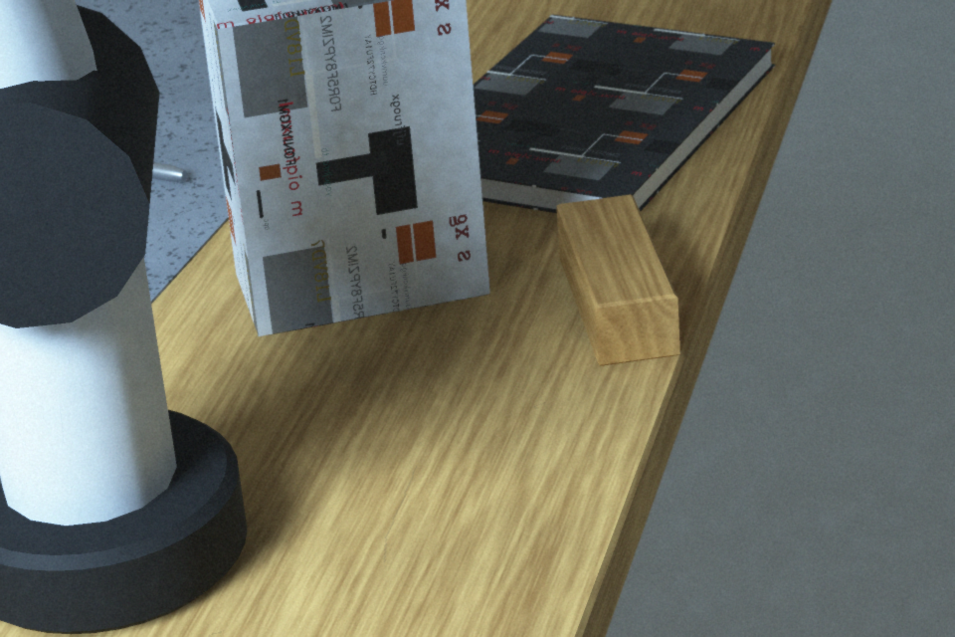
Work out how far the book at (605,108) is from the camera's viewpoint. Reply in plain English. Looks like 1284 millimetres.
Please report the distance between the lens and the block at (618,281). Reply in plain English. The block at (618,281) sits about 1095 millimetres away.
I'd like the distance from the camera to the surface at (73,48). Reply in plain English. The surface at (73,48) sits about 885 millimetres away.
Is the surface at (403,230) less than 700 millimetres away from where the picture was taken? No.
